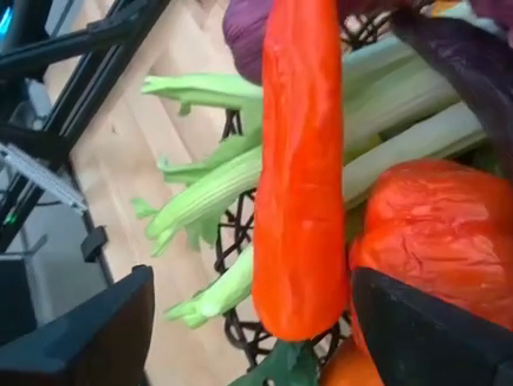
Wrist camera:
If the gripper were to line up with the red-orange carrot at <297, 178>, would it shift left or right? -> From what I can see, right.
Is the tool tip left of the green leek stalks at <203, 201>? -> nope
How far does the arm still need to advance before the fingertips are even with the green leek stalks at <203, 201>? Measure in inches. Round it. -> 3 in forward.
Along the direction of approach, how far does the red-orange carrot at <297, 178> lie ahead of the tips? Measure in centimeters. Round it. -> About 4 cm along the axis.
